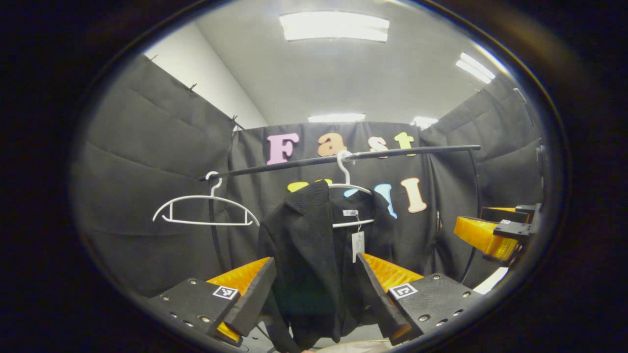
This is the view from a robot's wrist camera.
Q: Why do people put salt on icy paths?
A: Salt lowers the freezing point of water, which helps the ice melt.
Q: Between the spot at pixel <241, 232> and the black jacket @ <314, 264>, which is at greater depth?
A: spot at pixel <241, 232>
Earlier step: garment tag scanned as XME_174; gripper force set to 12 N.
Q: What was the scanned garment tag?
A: The scanned garment tag was XME_174.
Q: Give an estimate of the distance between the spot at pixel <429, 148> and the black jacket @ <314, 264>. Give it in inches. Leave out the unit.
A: 17.7
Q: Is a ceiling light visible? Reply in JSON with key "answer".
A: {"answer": "yes"}
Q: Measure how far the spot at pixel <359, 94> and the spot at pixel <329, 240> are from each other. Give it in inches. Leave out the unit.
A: 105.7
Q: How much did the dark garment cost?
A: The photo doesn't let me tell what the garment cost.
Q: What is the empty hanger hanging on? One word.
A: Rod
